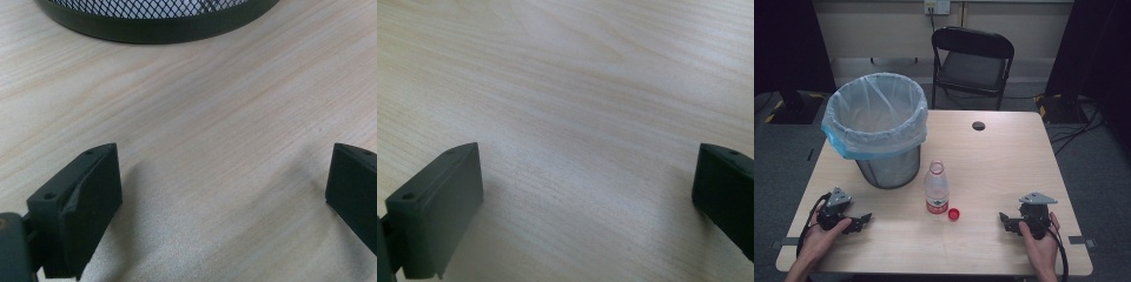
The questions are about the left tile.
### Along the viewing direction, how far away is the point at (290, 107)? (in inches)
4.8 in.

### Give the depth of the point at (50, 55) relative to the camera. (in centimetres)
14.4 cm.

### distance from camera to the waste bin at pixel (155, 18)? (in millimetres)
135 mm.

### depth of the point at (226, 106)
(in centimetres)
12.3 cm.

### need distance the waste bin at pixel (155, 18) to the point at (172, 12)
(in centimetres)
1.0 cm.

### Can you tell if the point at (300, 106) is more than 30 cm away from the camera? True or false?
False.

